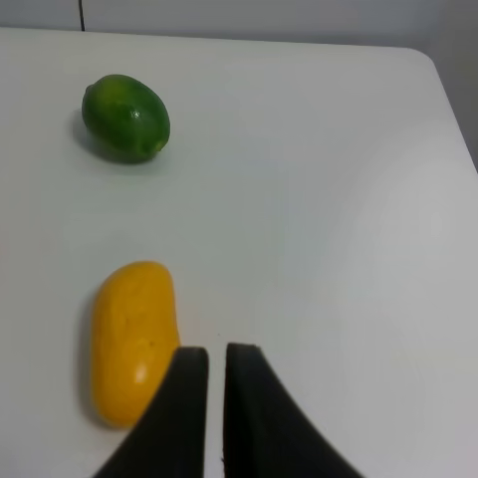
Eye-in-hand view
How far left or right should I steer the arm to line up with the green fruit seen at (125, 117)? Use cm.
left 6.3cm
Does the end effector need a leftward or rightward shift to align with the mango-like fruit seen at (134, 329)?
left
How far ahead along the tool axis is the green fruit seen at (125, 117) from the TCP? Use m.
around 0.408m
